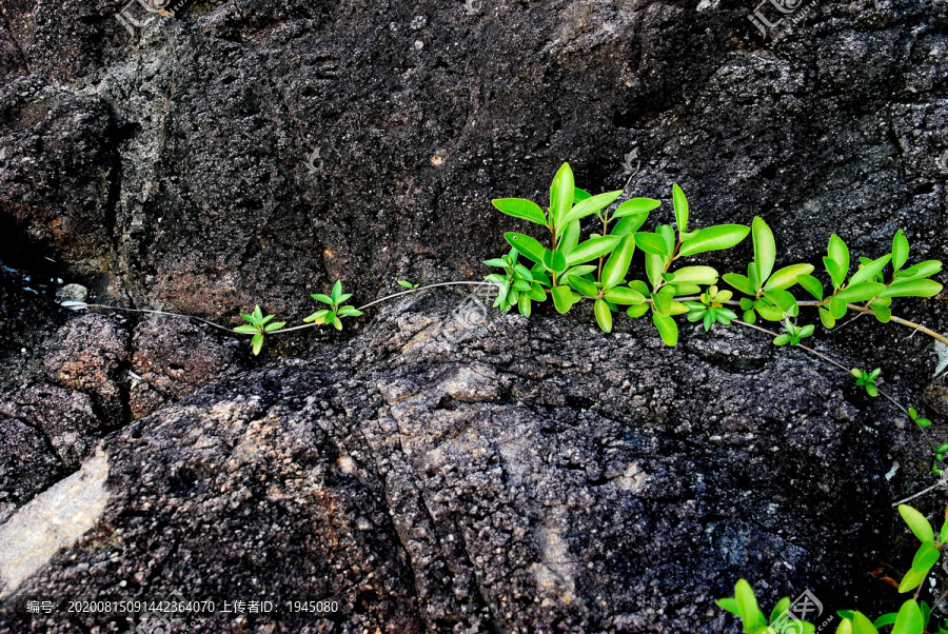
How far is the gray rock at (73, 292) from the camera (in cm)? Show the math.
Edge pixels: (55, 293), (87, 292)
Actual size ≈ 2.4 cm
Size in pixels = sqrt((87 - 55)^2 + (293 - 292)^2) = 32 px
Focal length ≈ 830 px
Distance from the camera = focal length * actual size / size in pixels = 830 * 2.4 / 32 = 62.2 cm
